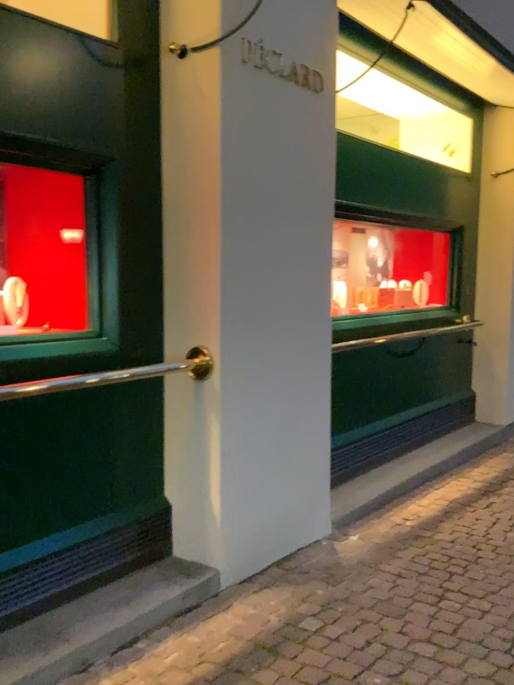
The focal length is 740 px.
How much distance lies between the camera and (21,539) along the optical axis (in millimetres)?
2666

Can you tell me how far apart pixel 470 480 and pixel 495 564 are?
137 cm

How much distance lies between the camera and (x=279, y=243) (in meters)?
3.45

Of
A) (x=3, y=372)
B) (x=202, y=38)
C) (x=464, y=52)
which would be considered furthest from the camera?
(x=464, y=52)

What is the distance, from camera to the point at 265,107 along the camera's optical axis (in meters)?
3.30

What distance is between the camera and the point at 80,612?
2697mm

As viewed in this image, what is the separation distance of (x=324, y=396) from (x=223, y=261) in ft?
3.32

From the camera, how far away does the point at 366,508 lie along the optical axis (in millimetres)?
4335

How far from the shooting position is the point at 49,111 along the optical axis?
2.65 metres

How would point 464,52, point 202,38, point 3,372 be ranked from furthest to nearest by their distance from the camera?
point 464,52 > point 202,38 > point 3,372

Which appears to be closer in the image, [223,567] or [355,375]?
[223,567]

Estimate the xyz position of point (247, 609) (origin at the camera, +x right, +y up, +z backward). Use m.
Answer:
(-0.04, -1.08, -2.98)

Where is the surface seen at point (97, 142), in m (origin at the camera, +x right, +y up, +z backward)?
(-0.61, 0.77, -2.85)

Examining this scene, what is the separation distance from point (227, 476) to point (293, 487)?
1.89 ft

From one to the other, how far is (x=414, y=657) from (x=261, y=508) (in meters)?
1.04

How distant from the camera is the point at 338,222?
463cm

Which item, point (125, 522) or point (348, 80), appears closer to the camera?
point (125, 522)

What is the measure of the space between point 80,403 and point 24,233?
84 centimetres

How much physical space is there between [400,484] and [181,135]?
8.99 ft

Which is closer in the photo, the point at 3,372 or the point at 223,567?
the point at 3,372

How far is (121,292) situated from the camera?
309cm

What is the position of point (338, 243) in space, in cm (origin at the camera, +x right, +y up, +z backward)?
(51, 62, -472)

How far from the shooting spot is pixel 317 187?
3.57 meters
